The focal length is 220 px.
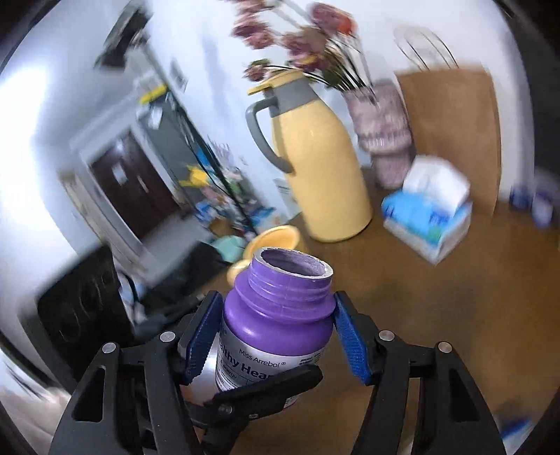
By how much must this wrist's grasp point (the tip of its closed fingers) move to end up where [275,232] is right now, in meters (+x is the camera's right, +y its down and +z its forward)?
(-0.003, -0.044, 0.248)

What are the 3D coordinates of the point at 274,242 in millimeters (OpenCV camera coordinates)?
(-4, 9, 376)

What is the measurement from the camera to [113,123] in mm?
2650

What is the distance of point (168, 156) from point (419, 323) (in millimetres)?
2716

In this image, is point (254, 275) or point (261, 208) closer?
point (254, 275)

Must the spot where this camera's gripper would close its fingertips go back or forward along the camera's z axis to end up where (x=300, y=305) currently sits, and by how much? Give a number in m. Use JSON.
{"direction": "back", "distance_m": 0.042}

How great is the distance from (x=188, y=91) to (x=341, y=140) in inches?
70.54

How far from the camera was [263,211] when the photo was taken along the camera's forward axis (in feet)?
5.901

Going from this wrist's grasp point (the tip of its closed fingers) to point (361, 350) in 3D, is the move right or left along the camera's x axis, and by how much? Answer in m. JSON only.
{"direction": "right", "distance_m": 0.030}

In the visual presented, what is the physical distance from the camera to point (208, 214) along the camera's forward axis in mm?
2594

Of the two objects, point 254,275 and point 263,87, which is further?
point 263,87

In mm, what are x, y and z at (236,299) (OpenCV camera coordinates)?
(-19, 29, 95)

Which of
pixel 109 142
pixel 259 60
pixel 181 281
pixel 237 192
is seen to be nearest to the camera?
pixel 259 60

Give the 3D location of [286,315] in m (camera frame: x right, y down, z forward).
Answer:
(0.004, 0.032, 0.083)

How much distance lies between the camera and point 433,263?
0.259 metres

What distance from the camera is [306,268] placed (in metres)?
0.114

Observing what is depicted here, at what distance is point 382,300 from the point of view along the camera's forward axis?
26.3cm

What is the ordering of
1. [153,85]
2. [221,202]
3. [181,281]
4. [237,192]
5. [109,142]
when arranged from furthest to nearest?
[109,142] → [153,85] → [221,202] → [237,192] → [181,281]

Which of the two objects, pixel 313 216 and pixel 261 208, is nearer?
pixel 313 216

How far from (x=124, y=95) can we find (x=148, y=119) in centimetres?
146.5

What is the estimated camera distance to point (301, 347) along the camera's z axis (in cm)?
8.4

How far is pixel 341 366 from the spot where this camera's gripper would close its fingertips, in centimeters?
17.0

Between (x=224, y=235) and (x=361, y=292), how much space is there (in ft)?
6.629

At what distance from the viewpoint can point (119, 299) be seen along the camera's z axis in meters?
0.117

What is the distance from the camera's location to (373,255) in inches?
13.04

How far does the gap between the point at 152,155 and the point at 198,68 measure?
3004 mm

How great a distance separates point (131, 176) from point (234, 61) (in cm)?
366.6
